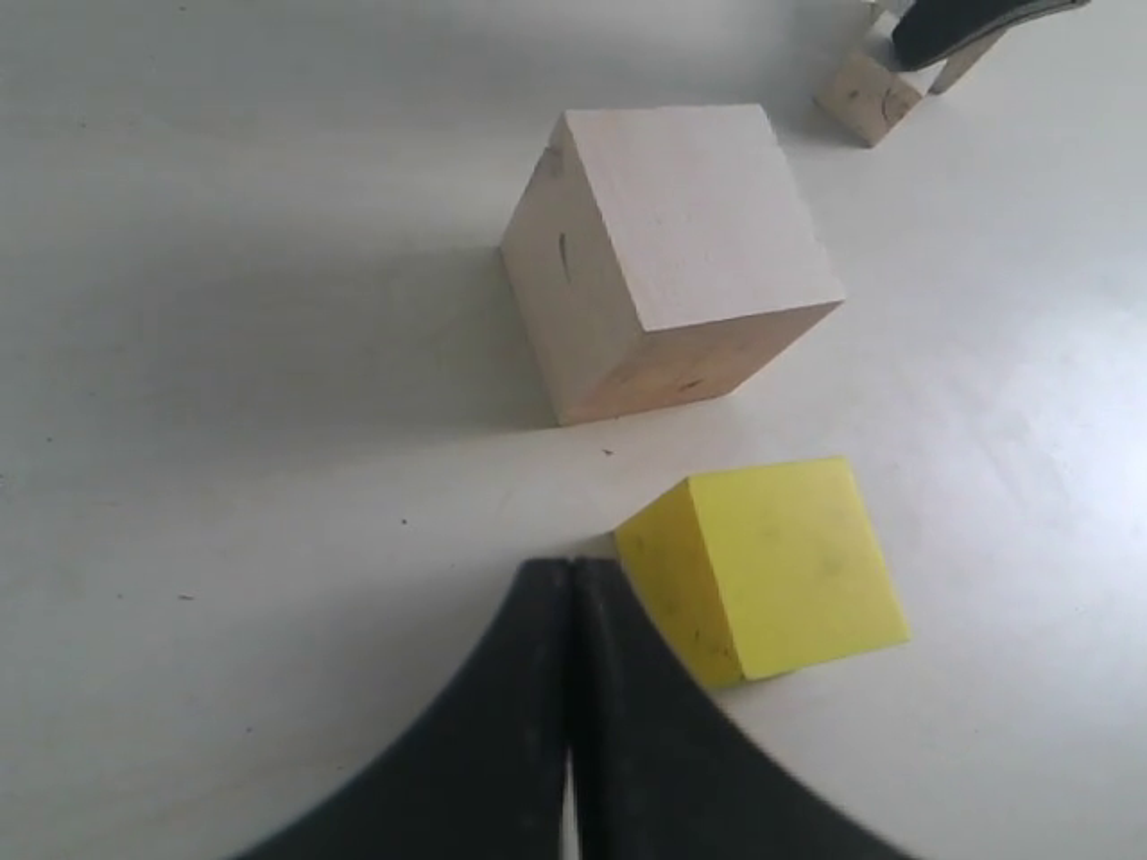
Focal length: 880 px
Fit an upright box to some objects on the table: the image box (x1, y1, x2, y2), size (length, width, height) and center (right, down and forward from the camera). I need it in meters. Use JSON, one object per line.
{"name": "wooden cube", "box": [502, 106, 844, 423], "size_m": [0.081, 0.079, 0.081], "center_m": [0.029, -0.055, 0.317]}

